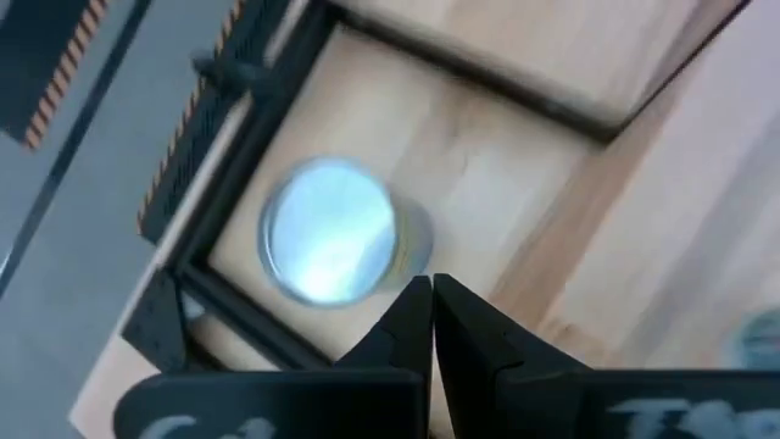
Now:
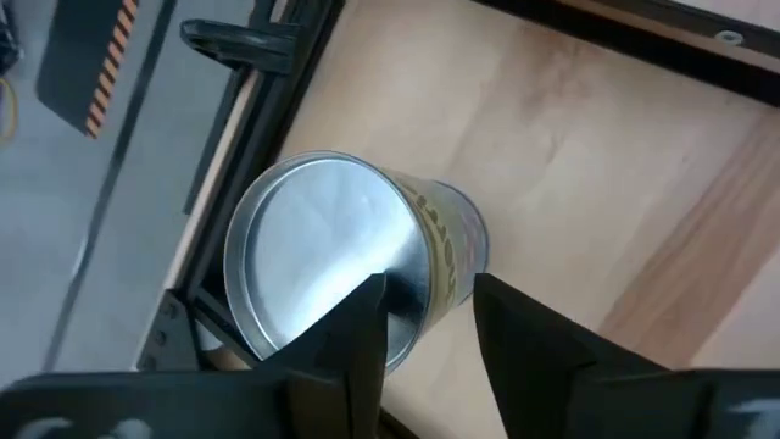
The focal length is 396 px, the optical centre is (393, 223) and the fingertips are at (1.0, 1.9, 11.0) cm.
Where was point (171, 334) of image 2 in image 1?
[158, 304]
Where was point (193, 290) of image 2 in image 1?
[180, 267]
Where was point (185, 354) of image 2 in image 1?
[171, 321]
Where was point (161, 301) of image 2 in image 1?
[151, 276]
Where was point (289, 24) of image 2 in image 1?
[278, 68]
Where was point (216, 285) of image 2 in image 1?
[201, 261]
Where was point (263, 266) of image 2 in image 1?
[281, 233]
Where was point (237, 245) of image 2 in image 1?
[262, 217]
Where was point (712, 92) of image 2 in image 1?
[564, 130]
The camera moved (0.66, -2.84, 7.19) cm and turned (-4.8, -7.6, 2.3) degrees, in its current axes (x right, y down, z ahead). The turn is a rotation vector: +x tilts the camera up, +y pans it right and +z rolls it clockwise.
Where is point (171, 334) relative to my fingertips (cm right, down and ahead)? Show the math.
Same point in image 1: (158, 304)
Lens distortion: small
Corrected for the turn = (158, 304) rotated by (4.8, 7.6, -2.3) degrees = (229, 273)
Disparity in y = 273 - 334 = -61 px
Pixels from centre = 273 - 223 = 50 px
Depth = (focal length * move down - pixels from centre * move ahead) / disparity = (396 * (-2.84) - 50 * 7.19) / (-61) = (-1124.64 - 359.5) / (-61) = -1484.14 / (-61) = 24.3 cm
Right of the camera ≈ -13.8 cm
Down from the camera ≈ 6.9 cm
From the fingertips = (right, down, depth) - fingertips = (-13.8, 6.9, 24.3) - (1.0, 1.9, 11.0) = (-14.8, 5.0, 13.3) cm
Between the fingers? no
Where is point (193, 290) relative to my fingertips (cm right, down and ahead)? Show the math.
Same point in image 1: (180, 267)
Lens distortion: small
Corrected for the turn = (180, 267) rotated by (4.8, 7.6, -2.3) degrees = (246, 239)
Disparity in x = 246 - 193 = 53 px
Pixels from centre = 246 - 393 = -147 px
Depth = (focal length * move right - pixels from centre * move ahead) / disparity = (396 * 0.66 - (-147) * 7.19) / 53 = (261.36 - (-1056.93)) / 53 = 1318.29 / 53 = 24.9 cm
Right of the camera = (x - centre x) * depth / focal length = (193 - 393) * 24.9 / 396 = -12.6 cm
Down from the camera = (y - centre y) * depth / focal length = (290 - 223) * 24.9 / 396 = 4.2 cm
From the fingertips = (right, down, depth) - fingertips = (-12.6, 4.2, 24.9) - (1.0, 1.9, 11.0) = (-13.6, 2.3, 13.9) cm
Between the fingers? no
